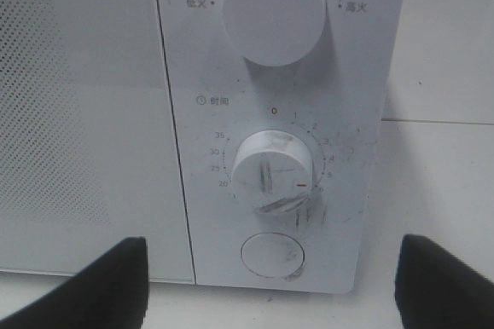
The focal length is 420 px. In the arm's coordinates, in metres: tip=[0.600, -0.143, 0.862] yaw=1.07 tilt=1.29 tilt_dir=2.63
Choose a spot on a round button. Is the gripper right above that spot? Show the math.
Round button: at (271, 254)
Where the gripper would land: below the picture
Error right in the picture: about 0.006 m
Error up in the picture: about 0.081 m
Picture right, in the arm's axes = (cos(yaw), sin(yaw)) = (cos(1.07), sin(1.07)) = (0.480, 0.877)
Picture up, in the arm's axes = (-sin(yaw), cos(yaw)) = (-0.877, 0.480)
Move = error right * picture right + error up * picture up = 0.006 * (0.480, 0.877) + 0.081 * (-0.877, 0.480) = (-0.068, 0.044) m
Target = tip + move = (0.600, -0.143) + (-0.068, 0.044) = (0.532, -0.099) m
Length of the move = sqrt((-0.068)^2 + 0.044^2) = 0.081 m
Lined up (within 0.02 m)? 0.081 >= 0.02, so no
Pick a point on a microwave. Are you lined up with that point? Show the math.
Microwave: at (190, 109)
Where the gripper would land: below the picture
Error right in the picture: about -0.036 m
Error up in the picture: about 0.091 m
Picture right, in the arm's axes = (cos(yaw), sin(yaw)) = (cos(1.07), sin(1.07)) = (0.480, 0.877)
Picture up, in the arm's axes = (-sin(yaw), cos(yaw)) = (-0.877, 0.480)
Move = error right * picture right + error up * picture up = -0.036 * (0.480, 0.877) + 0.091 * (-0.877, 0.480) = (-0.097, 0.012) m
Target = tip + move = (0.600, -0.143) + (-0.097, 0.012) = (0.503, -0.131) m
Length of the move = sqrt((-0.097)^2 + 0.012^2) = 0.098 m
Lined up (within 0.02 m)? 0.098 >= 0.02, so no
